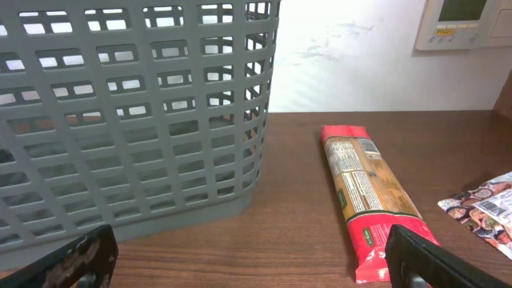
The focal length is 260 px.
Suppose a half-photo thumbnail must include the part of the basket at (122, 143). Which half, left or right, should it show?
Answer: Left
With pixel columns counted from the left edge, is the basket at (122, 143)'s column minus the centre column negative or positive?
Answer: Negative
